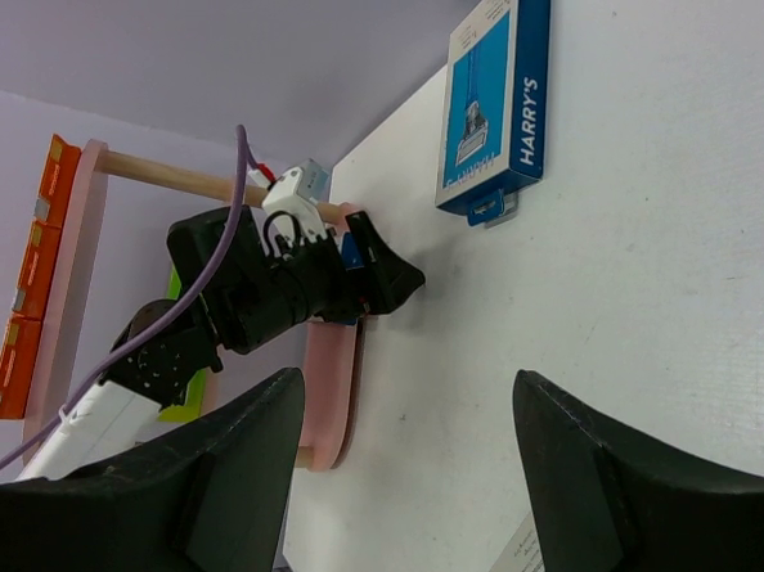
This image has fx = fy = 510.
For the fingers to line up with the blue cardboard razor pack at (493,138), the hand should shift 7.2 cm to the right.
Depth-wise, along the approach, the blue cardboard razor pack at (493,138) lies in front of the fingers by 29.0 cm.
